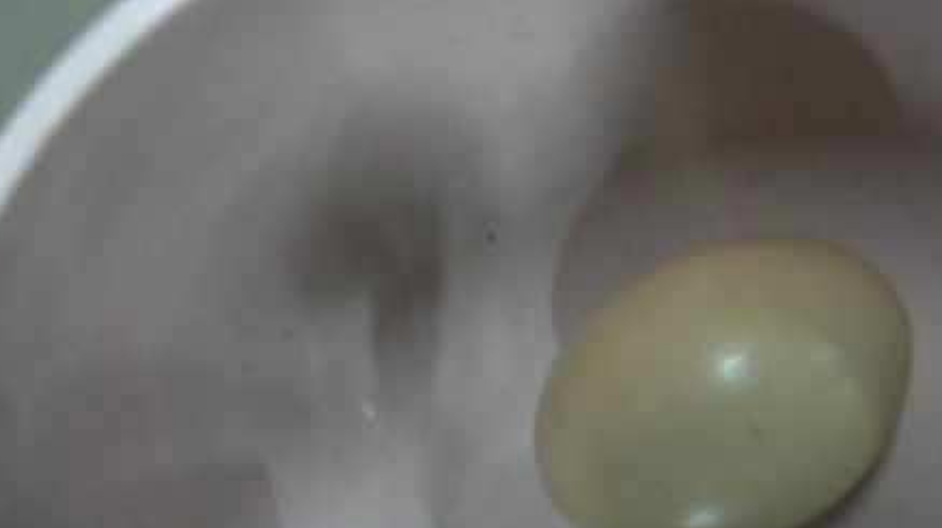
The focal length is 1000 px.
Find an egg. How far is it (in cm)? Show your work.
Pixel: (727, 393)
Edge pixels: (545, 488), (903, 308)
Size in the image = √((903 − 545)² + (488 − 308)²) = 401 px
True size ≈ 5.8 cm
Distance from the camera = focal length × true size / size in the image = 1000 × 5.8 / 401 = 14.5 cm
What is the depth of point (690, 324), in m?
0.136
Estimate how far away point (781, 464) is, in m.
0.137
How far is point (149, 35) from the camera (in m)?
0.088
